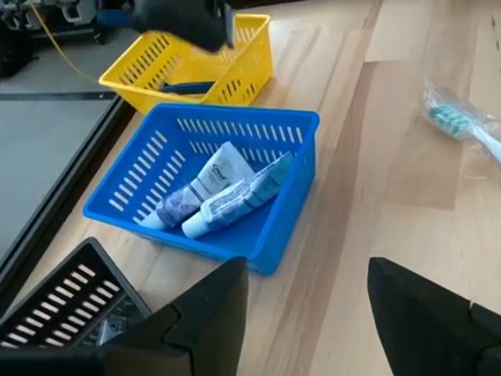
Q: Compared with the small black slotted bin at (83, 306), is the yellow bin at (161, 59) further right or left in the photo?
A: right
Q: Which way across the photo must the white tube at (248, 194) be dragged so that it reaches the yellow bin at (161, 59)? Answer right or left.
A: left
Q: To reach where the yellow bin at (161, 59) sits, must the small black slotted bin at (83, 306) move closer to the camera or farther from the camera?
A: farther
